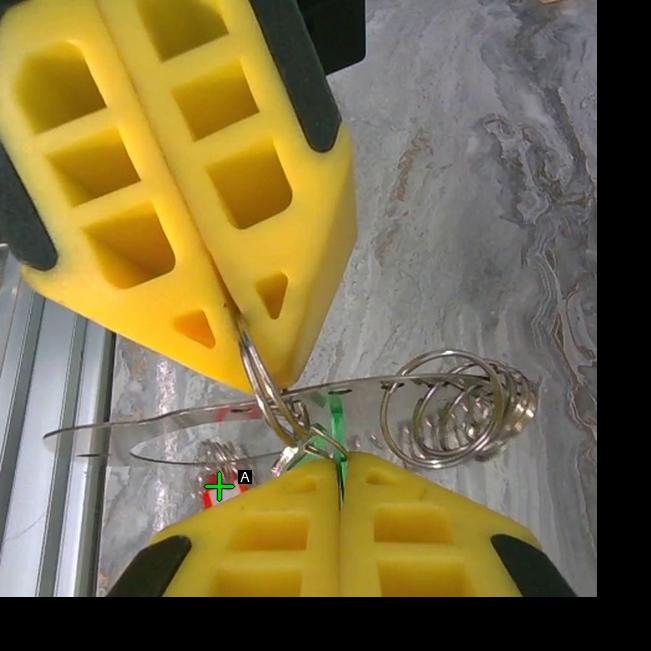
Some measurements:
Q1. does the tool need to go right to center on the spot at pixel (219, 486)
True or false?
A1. false

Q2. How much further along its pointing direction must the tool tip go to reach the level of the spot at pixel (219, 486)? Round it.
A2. 11 centimetres or so.

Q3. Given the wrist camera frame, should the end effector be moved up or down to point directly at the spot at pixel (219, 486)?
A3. Go down.

